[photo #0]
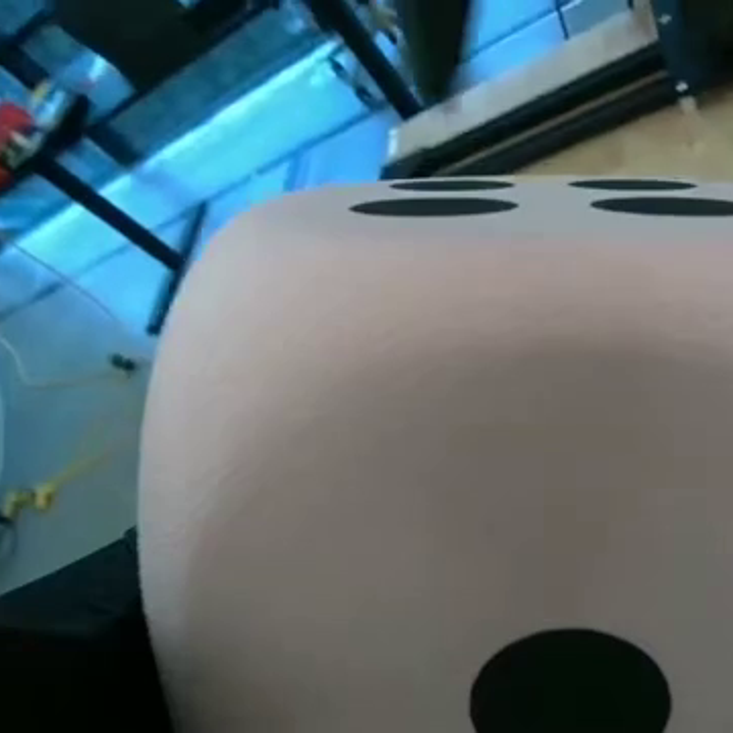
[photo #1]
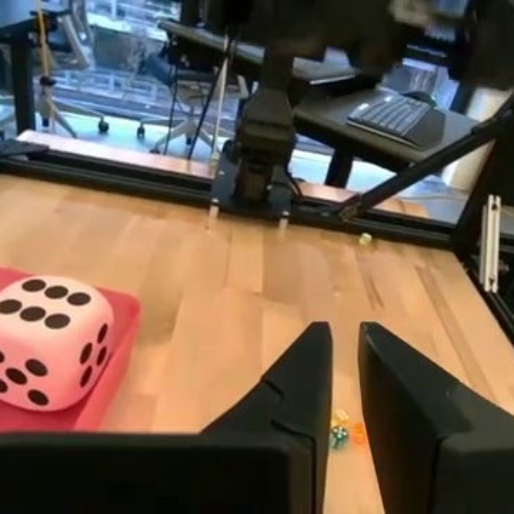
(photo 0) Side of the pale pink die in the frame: right.
